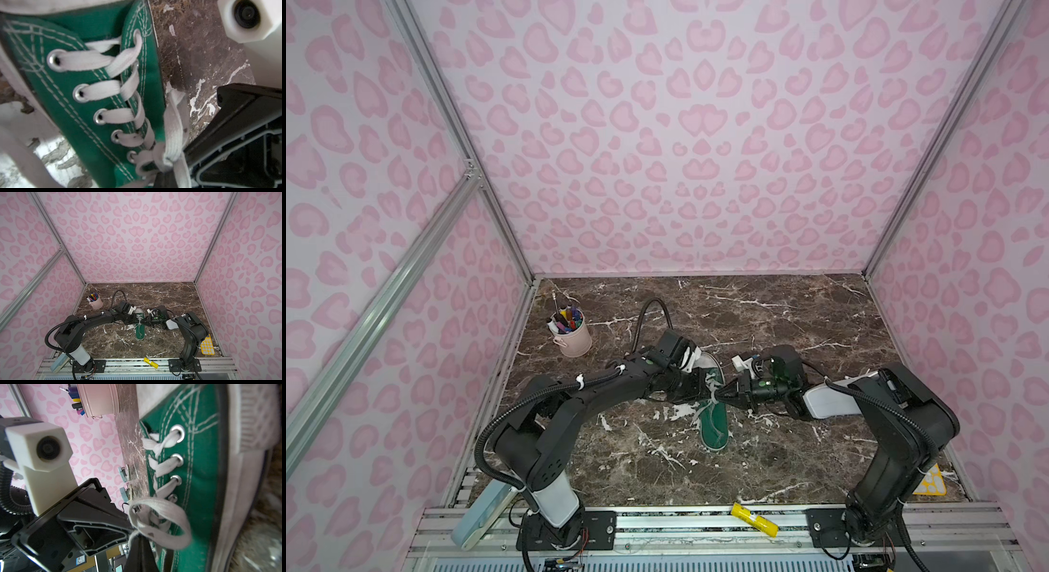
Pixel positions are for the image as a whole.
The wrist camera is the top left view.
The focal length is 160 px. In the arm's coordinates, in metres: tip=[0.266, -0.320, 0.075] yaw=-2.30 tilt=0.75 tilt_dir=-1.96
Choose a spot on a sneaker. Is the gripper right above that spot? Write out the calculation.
Sneaker: at (57, 95)
Where the gripper would land: (151, 172)
Error right in the image: about -0.040 m
Error up in the image: about 0.051 m
Image right, in the arm's axes = (cos(yaw), sin(yaw)) = (cos(-2.30), sin(-2.30)) = (-0.666, -0.746)
Image up, in the arm's axes = (-sin(yaw), cos(yaw)) = (0.746, -0.666)
Move = error right * image right + error up * image up = -0.040 * (-0.666, -0.746) + 0.051 * (0.746, -0.666) = (0.065, -0.004) m
Target = tip + move = (0.266, -0.320) + (0.065, -0.004) = (0.331, -0.324) m
Distance to move = sqrt(0.065^2 + (-0.004)^2) = 0.065 m
Lined up (within 0.02 m)? 0.065 >= 0.02, so no
